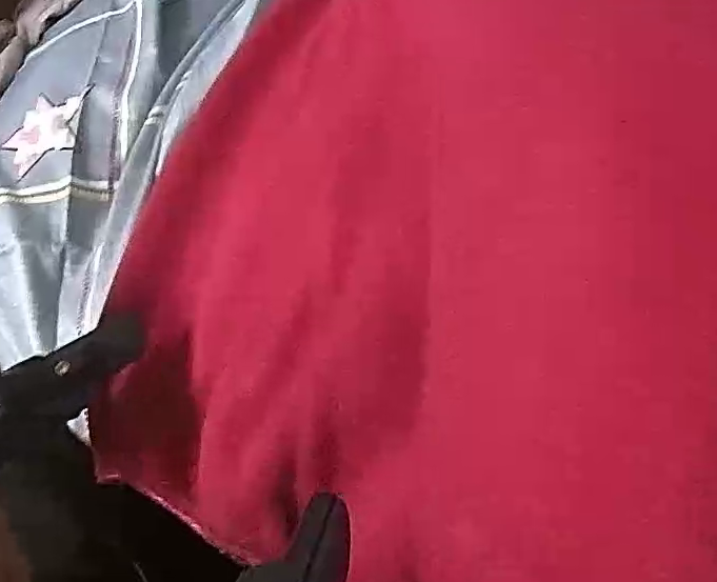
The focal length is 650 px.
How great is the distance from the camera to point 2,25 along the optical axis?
0.653 m

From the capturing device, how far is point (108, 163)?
1.685 ft

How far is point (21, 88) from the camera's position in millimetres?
594

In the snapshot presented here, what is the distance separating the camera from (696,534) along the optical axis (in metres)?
0.068

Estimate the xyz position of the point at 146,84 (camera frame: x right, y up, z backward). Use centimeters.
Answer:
(-18.9, 18.1, -53.1)

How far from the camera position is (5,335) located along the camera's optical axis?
0.487 m

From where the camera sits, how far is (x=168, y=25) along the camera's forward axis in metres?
0.558

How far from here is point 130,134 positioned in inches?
20.35

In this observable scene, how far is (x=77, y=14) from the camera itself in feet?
2.021

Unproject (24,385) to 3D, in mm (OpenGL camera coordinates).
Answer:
(-129, -34, -223)

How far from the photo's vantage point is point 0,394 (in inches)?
8.44
